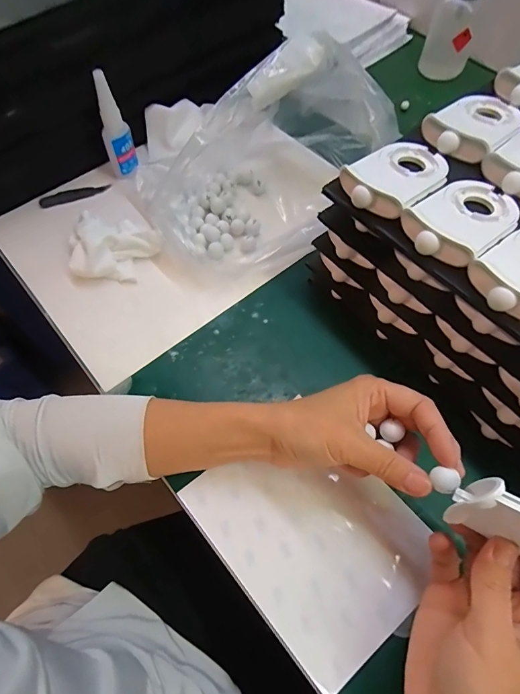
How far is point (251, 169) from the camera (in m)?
0.325
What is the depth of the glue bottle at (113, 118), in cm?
41.9
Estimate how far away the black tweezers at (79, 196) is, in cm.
44.7
